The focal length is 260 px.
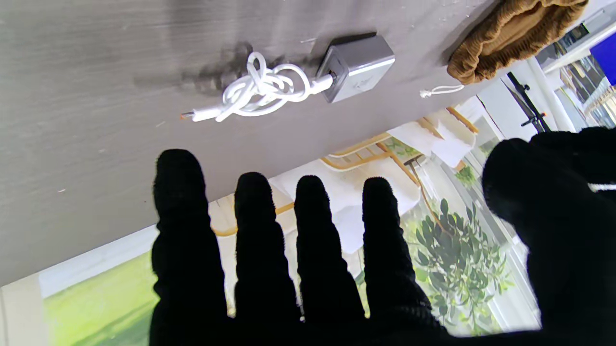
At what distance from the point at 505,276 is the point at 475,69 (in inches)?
24.41

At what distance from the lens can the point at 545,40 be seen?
0.293 meters

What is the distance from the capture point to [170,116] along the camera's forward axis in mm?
191

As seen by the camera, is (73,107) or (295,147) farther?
(295,147)

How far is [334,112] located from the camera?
0.356 metres

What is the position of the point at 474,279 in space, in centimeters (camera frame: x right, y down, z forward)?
(39.8, 27.2, 65.0)

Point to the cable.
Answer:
(262, 89)

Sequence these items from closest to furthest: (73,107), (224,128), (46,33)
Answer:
(46,33)
(73,107)
(224,128)

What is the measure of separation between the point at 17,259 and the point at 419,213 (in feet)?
2.266

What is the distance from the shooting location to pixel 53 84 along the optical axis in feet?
0.407

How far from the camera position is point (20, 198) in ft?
0.613

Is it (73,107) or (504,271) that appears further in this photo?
(504,271)

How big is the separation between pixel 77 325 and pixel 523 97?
1520 mm

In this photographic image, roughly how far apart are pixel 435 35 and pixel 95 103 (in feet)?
1.050

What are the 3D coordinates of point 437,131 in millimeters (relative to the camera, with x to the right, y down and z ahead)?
(371, -118, 792)

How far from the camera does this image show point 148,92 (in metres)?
0.160

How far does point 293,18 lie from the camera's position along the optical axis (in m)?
0.165

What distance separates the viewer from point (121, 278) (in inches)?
14.93
